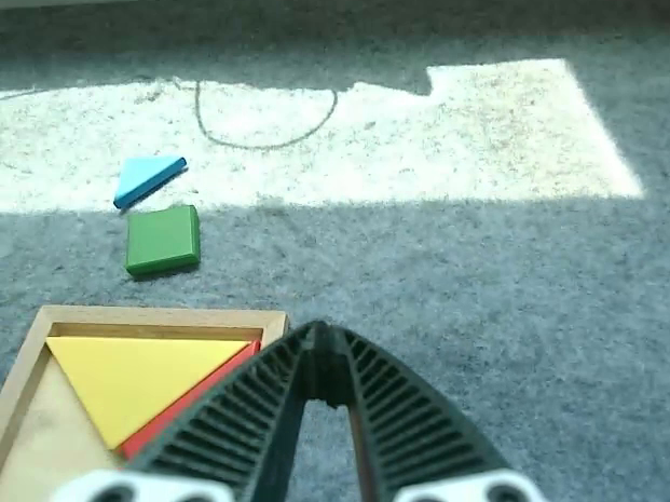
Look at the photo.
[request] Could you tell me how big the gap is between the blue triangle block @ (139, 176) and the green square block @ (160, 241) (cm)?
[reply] 1.5
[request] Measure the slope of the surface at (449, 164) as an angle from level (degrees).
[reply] 0
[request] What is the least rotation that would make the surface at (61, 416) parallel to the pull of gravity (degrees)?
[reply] 89
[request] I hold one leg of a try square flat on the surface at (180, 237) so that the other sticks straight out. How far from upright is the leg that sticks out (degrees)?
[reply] 0
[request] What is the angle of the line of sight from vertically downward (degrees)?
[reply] 35
